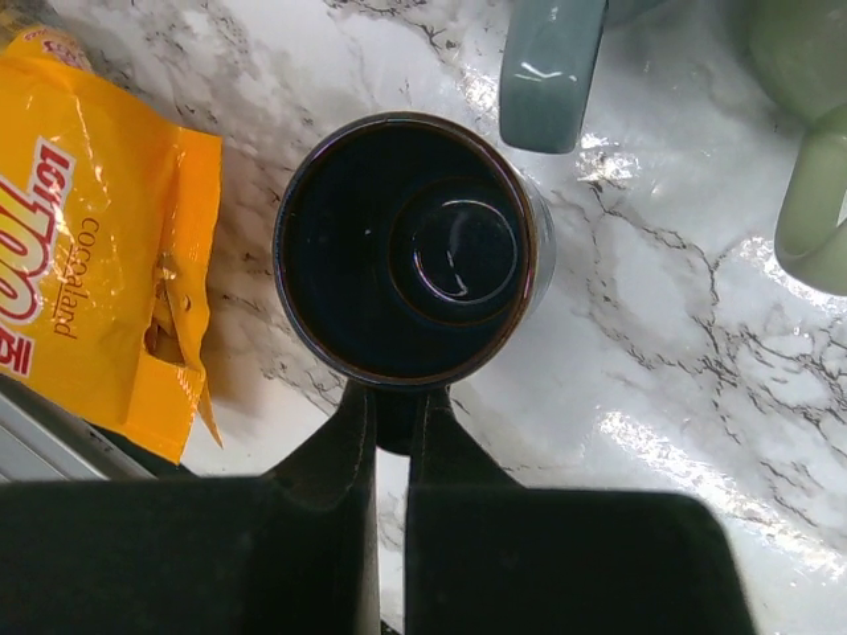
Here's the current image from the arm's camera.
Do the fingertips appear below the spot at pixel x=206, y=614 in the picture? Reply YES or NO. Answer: NO
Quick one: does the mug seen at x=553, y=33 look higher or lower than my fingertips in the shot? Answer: higher
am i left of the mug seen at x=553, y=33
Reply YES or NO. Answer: YES
